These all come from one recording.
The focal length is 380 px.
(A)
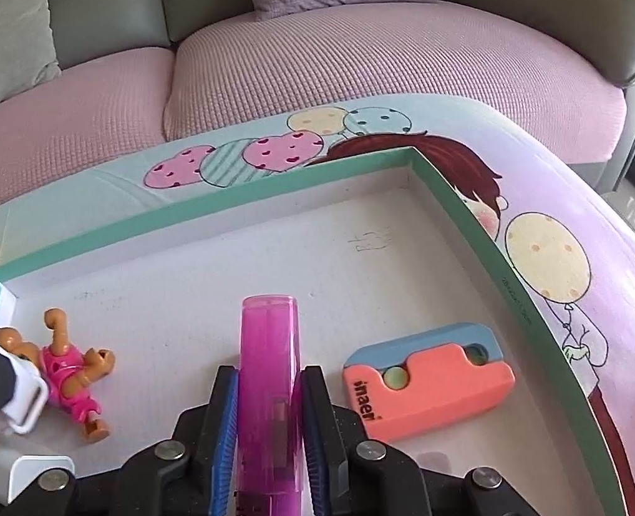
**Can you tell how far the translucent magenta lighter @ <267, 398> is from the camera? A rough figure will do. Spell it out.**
one hundred ten millimetres

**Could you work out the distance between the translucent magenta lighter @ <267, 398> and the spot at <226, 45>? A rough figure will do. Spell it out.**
five hundred seventy-eight millimetres

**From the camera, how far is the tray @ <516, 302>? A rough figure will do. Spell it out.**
one hundred sixty-three millimetres

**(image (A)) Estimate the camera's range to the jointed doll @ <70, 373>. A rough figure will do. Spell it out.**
one hundred forty-five millimetres

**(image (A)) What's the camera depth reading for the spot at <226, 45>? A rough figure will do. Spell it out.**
five hundred twenty-nine millimetres

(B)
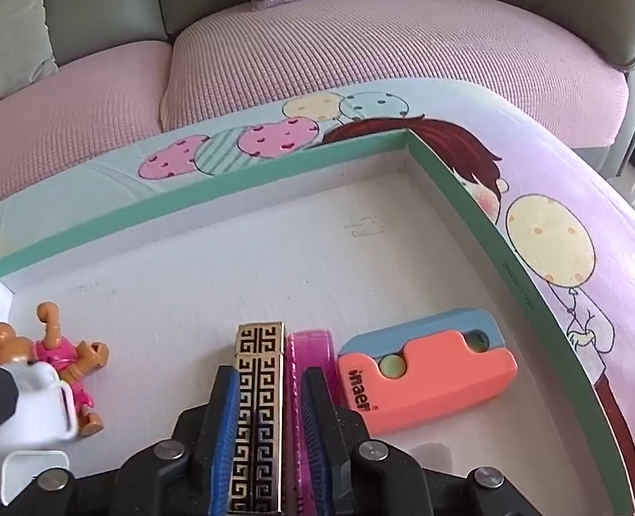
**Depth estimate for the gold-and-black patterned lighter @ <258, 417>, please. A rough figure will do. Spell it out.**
one hundred thirty-four millimetres

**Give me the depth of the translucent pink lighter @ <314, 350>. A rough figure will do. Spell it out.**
one hundred fifty-five millimetres

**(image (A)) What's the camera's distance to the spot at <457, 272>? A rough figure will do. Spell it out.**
two hundred millimetres

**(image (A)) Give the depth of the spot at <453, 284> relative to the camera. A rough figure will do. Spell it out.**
one hundred ninety-five millimetres

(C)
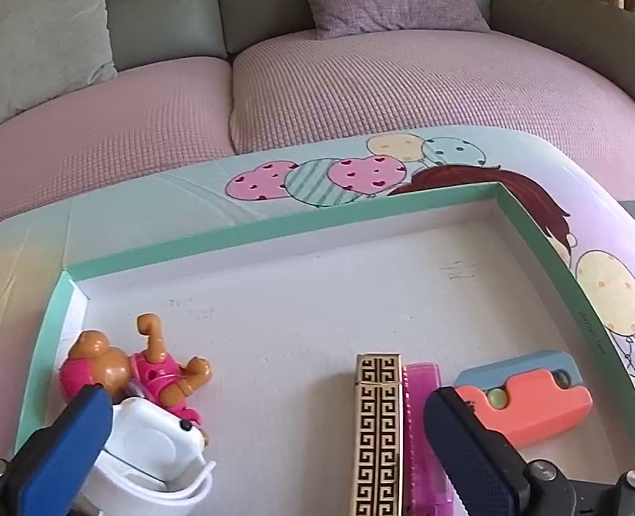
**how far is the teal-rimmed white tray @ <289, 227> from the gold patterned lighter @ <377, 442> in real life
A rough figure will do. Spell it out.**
one hundred thirty-one millimetres

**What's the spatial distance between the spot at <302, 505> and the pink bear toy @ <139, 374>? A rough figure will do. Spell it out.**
ninety-four millimetres

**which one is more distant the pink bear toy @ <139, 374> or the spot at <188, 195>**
the spot at <188, 195>

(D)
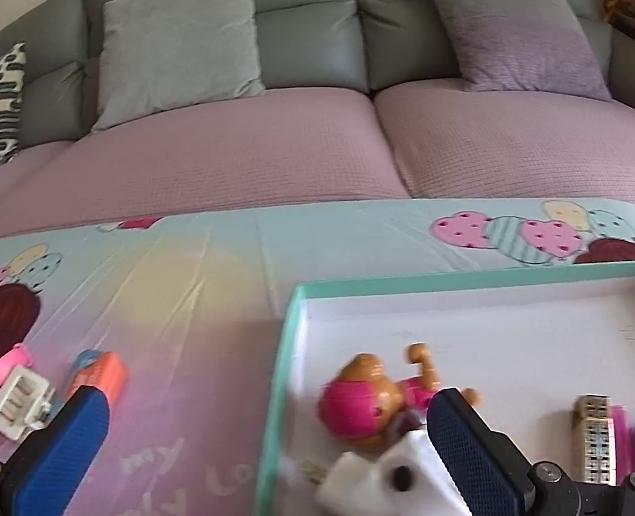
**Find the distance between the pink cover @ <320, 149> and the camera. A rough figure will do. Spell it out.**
five hundred three millimetres

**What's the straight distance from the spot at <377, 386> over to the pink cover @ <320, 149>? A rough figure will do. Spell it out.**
three hundred ninety-two millimetres

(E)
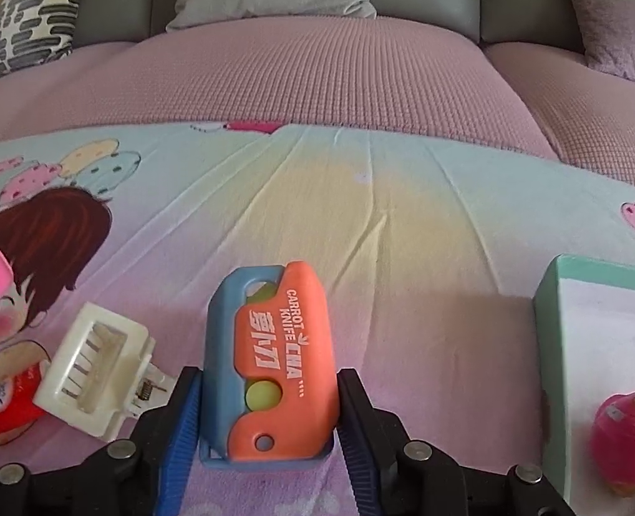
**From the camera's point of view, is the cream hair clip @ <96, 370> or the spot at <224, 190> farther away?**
the spot at <224, 190>

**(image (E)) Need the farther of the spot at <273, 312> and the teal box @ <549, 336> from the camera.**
the teal box @ <549, 336>

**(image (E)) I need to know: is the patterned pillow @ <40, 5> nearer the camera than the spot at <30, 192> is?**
no

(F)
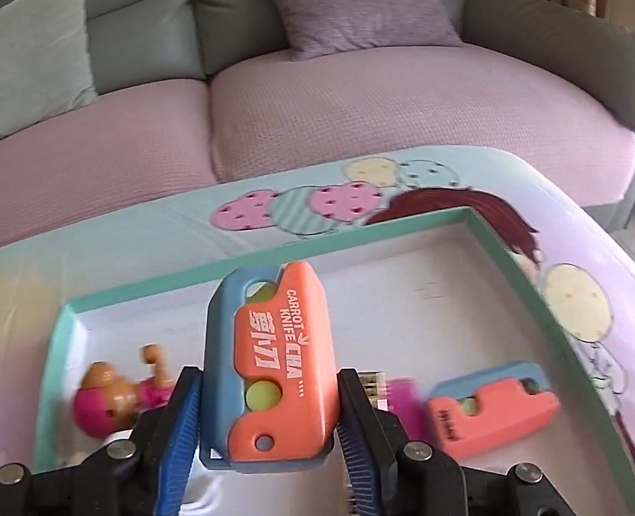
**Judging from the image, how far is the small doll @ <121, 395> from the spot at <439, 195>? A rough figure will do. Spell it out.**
two hundred eighty-four millimetres

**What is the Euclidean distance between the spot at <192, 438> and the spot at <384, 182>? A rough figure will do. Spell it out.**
two hundred ninety-two millimetres

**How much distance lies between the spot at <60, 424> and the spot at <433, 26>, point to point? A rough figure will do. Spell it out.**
nine hundred thirty millimetres

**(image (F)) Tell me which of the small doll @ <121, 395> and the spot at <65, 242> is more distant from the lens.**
the spot at <65, 242>

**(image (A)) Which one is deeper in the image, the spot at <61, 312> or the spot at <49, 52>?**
the spot at <49, 52>

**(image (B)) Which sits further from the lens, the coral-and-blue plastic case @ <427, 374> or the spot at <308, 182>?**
the spot at <308, 182>

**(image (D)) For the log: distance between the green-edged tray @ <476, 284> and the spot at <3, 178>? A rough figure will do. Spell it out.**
one thousand nine millimetres

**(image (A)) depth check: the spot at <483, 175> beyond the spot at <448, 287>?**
yes

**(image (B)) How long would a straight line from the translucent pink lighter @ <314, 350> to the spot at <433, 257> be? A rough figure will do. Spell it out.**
eighty-three millimetres

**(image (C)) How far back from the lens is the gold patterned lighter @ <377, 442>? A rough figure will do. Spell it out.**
one hundred forty-one millimetres

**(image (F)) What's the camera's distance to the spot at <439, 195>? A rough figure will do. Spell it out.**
three hundred nineteen millimetres

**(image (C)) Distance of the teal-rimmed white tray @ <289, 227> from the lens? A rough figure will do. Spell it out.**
two hundred twenty-four millimetres

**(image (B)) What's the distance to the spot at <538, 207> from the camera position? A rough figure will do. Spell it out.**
two hundred seven millimetres

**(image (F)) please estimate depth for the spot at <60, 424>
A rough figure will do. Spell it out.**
one hundred sixty-nine millimetres

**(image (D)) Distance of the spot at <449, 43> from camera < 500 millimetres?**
no

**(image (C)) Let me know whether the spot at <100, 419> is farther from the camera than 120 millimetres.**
no

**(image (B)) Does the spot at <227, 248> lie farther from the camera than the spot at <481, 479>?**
yes

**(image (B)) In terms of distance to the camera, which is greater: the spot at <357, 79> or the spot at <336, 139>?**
the spot at <357, 79>

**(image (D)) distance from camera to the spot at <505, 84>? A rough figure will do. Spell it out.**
six hundred fifty-six millimetres

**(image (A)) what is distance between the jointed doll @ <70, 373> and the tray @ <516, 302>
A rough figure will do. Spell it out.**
two hundred ten millimetres

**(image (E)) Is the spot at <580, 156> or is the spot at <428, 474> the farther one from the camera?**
the spot at <580, 156>

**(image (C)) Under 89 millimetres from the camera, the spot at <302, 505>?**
no

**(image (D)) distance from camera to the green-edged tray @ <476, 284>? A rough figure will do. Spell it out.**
two hundred thirty-four millimetres

